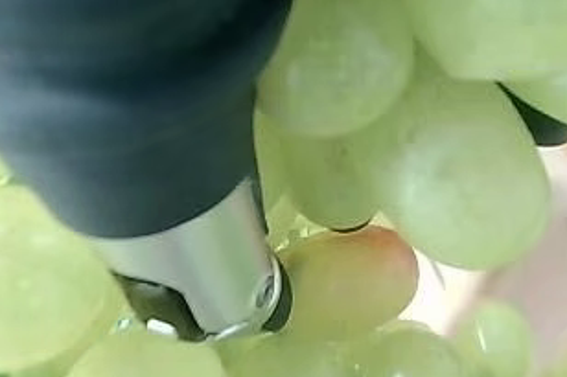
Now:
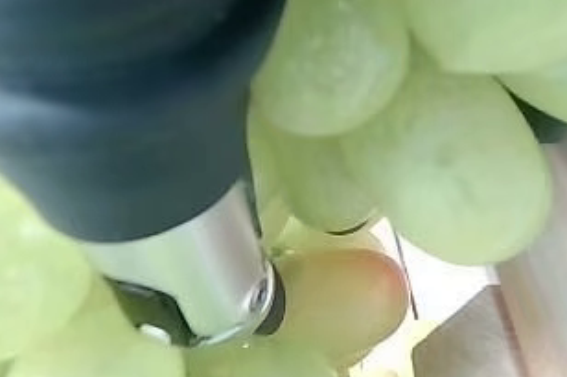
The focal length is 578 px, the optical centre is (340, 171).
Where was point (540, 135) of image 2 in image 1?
on the gripper
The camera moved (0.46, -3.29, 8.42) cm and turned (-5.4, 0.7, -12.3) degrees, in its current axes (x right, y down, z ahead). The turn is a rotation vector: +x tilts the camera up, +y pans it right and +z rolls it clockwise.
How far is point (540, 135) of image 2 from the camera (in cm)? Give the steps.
In image 1: it moves with the camera, so can't triangulate
Depth by eye ≈ 9.0 cm
